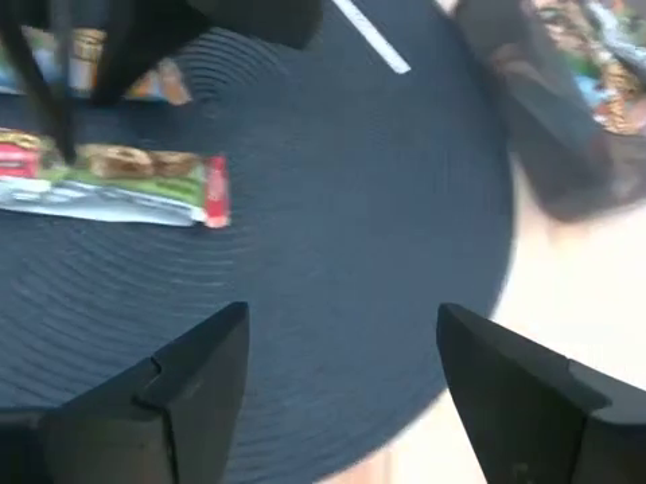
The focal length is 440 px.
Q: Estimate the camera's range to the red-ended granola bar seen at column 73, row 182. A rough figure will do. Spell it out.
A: One hundred eighty-six millimetres.
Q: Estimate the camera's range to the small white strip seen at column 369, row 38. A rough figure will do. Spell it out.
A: Two hundred eighty-four millimetres.
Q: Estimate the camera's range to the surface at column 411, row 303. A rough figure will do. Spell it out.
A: Two hundred thirty-two millimetres.
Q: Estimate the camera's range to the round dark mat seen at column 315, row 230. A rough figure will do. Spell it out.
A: Two hundred twenty-eight millimetres.
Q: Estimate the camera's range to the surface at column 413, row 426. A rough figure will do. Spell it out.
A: Two hundred thirteen millimetres.
